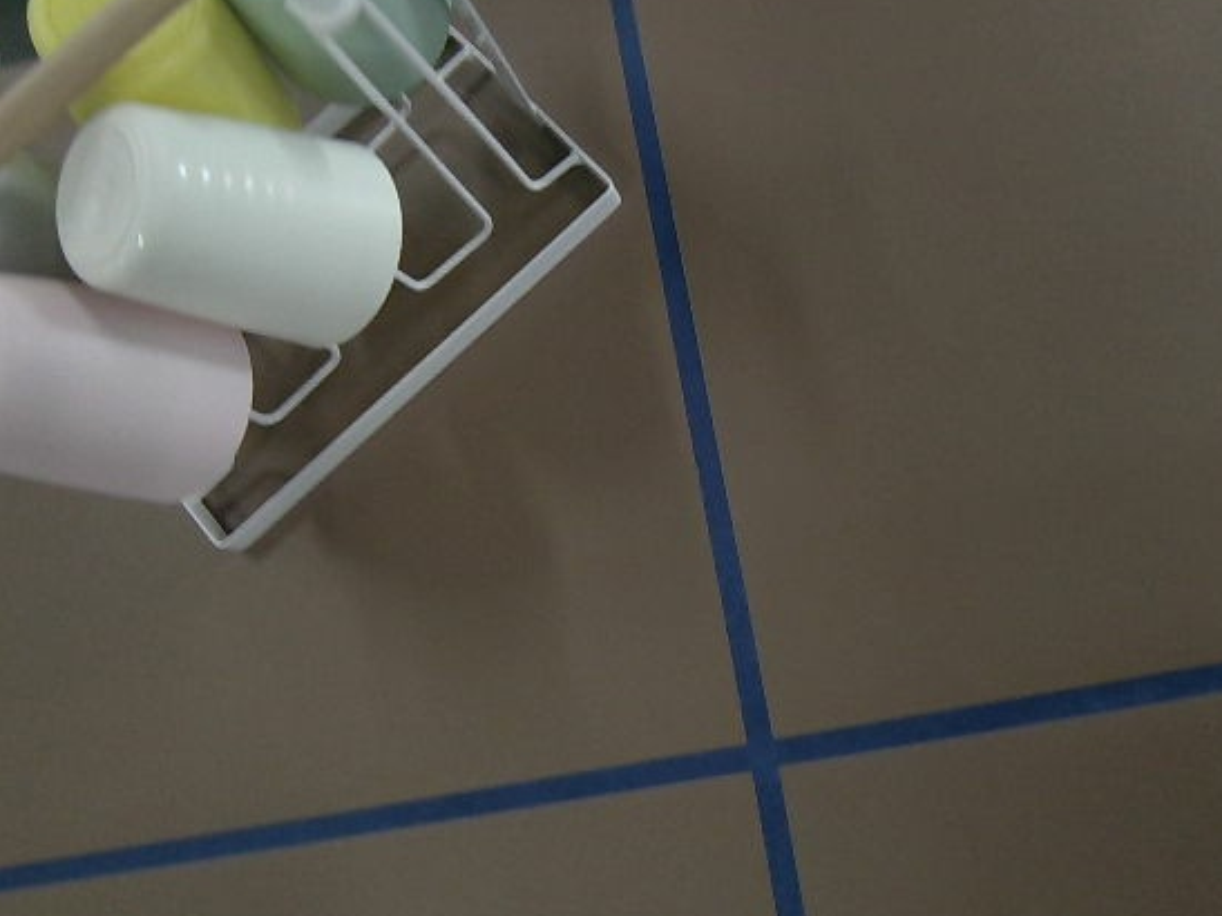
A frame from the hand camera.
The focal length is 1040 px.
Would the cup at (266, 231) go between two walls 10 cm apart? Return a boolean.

True

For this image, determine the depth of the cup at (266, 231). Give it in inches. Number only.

12.7

